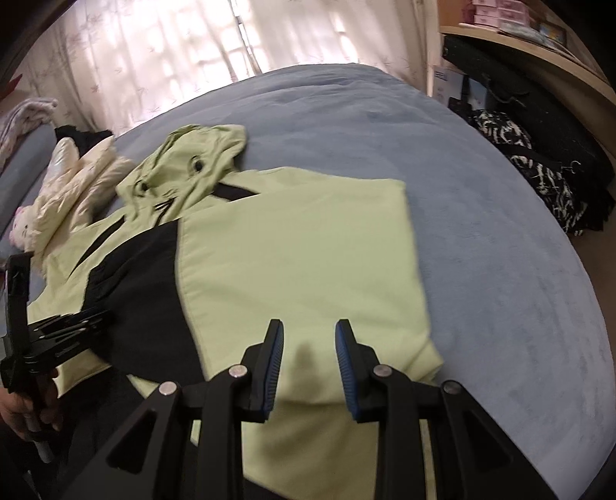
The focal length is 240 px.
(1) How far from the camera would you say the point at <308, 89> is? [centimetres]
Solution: ~51.3 cm.
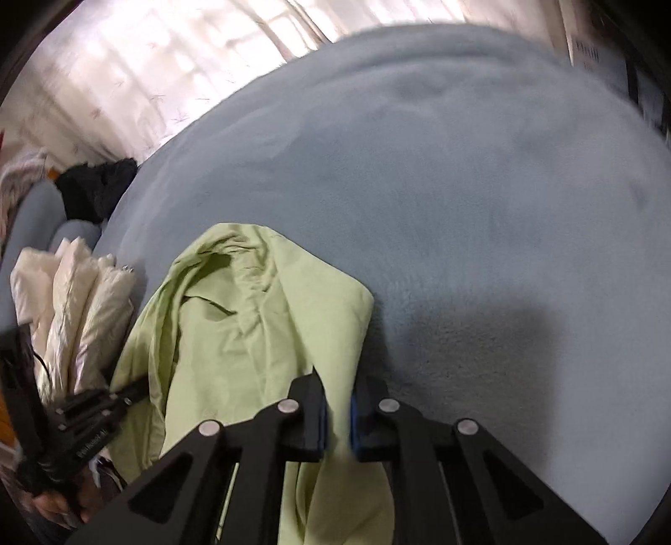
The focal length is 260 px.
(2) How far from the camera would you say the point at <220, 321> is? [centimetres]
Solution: ~15.8 cm.
